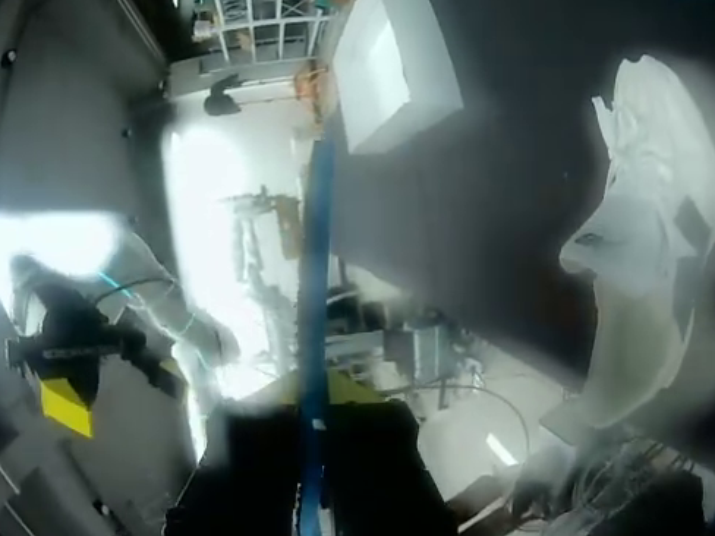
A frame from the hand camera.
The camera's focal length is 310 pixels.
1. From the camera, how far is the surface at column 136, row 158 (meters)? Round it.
3.64 m
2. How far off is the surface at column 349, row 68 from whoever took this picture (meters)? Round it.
0.63 m
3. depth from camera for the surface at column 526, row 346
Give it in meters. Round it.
0.40 m
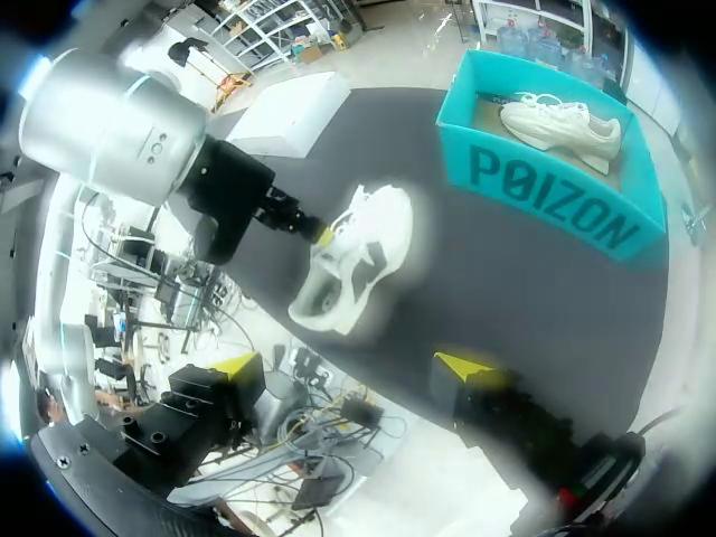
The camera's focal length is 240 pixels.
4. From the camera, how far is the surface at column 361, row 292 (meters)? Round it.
0.39 m
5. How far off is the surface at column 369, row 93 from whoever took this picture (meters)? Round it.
0.56 m
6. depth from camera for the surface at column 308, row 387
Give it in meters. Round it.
1.12 m
